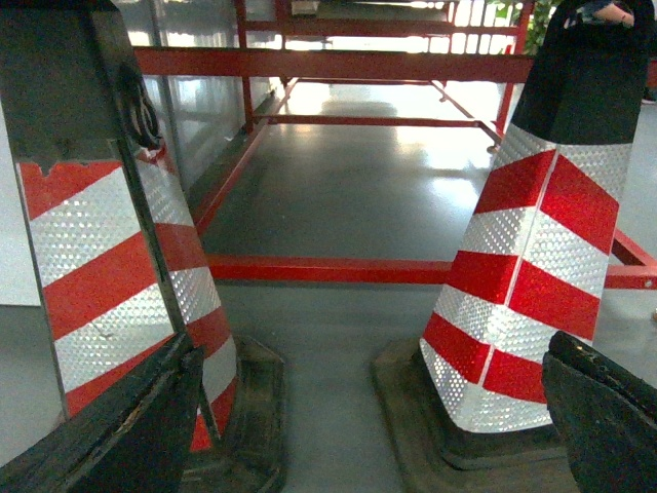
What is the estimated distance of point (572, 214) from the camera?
1.556 feet

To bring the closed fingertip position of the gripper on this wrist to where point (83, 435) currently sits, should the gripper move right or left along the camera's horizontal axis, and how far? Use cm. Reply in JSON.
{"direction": "left", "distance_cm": 5.3}

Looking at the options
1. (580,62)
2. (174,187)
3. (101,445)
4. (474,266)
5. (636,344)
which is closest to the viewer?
(101,445)

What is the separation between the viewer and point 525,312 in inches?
20.58

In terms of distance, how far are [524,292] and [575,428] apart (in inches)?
18.02

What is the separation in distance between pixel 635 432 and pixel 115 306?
0.481 metres

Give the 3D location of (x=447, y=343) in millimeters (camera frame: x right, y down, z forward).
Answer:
(169, 135, 641)

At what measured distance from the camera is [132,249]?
429 millimetres

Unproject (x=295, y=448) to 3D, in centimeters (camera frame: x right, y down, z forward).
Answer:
(-6.9, 31.5, 67.8)

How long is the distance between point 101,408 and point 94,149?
383mm

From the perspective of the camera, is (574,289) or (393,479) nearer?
(574,289)

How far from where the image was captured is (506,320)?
0.527 m

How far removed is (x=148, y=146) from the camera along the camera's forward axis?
431 millimetres

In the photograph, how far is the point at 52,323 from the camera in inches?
17.92

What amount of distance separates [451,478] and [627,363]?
1.651 feet

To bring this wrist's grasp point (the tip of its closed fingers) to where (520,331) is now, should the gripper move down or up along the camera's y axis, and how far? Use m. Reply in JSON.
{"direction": "down", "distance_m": 0.074}

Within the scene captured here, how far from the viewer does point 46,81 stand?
14.28 inches

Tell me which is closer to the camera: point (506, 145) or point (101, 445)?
point (101, 445)

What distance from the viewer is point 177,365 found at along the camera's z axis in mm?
95

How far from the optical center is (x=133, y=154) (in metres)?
0.403

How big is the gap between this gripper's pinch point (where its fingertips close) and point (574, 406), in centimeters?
4.5

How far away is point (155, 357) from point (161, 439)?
0.060 feet

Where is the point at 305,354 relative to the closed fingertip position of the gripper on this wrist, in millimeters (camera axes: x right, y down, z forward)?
(-74, 181, 755)

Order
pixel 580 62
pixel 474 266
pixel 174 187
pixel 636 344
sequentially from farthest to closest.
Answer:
1. pixel 636 344
2. pixel 474 266
3. pixel 174 187
4. pixel 580 62

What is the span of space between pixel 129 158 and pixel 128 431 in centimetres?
38.8

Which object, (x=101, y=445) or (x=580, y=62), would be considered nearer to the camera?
(x=101, y=445)

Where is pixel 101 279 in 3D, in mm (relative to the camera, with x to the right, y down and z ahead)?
(-250, 25, 439)
